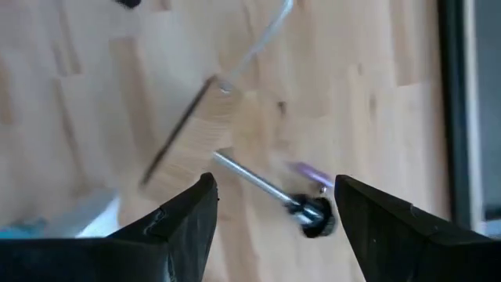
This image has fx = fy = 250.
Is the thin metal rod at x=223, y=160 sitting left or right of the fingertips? left
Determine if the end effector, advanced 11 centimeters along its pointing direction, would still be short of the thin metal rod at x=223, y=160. yep
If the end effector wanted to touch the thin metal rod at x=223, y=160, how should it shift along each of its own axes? left 5.4 centimeters / down 8.5 centimeters / forward 20.9 centimeters
